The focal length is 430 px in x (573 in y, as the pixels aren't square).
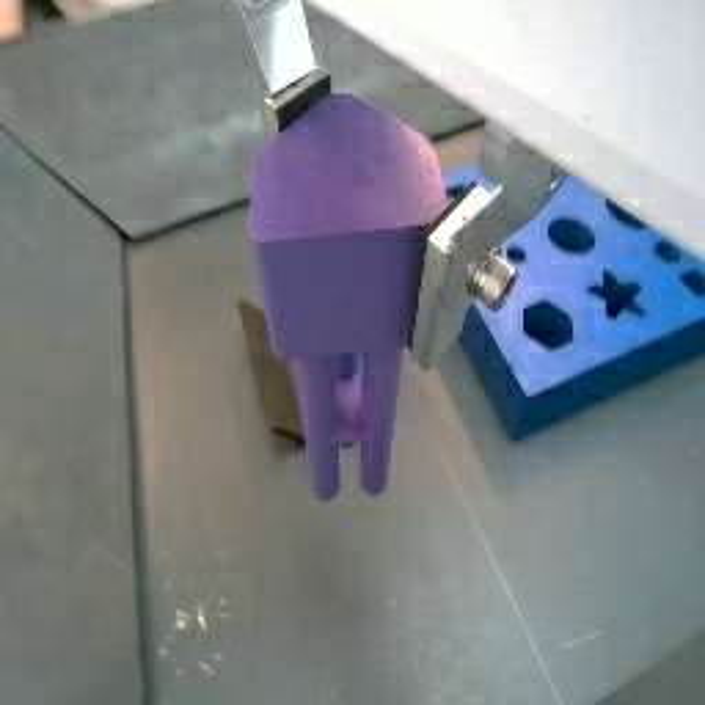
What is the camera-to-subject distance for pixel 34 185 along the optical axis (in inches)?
18.25

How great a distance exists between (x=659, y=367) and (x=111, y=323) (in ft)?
1.721

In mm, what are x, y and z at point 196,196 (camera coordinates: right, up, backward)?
(-186, 147, -540)

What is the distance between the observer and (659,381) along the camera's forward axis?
0.380 metres

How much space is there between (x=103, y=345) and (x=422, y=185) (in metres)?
0.393

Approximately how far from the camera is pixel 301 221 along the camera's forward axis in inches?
4.57

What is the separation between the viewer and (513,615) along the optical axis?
29.5cm

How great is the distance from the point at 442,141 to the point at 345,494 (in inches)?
16.46

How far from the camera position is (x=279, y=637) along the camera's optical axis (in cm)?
29.8

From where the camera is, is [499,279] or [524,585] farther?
[524,585]

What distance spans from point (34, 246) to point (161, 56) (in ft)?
0.776

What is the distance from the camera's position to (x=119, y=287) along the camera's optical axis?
48.1 cm

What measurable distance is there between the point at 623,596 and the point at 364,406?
244 millimetres

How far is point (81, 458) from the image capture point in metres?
0.336

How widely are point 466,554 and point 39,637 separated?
0.926ft

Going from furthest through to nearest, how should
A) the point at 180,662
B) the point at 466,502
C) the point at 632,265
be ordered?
the point at 632,265 → the point at 466,502 → the point at 180,662

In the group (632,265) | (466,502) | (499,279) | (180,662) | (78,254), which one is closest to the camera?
(499,279)

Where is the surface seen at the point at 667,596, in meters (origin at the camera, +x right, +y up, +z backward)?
(0.223, -0.127, -0.294)

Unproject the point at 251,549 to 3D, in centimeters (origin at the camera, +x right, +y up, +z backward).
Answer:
(-7.1, -11.4, -33.1)

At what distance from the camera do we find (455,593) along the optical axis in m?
0.305

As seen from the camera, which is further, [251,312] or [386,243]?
[251,312]

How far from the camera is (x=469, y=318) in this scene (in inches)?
15.27

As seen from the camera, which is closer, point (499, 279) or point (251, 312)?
point (499, 279)
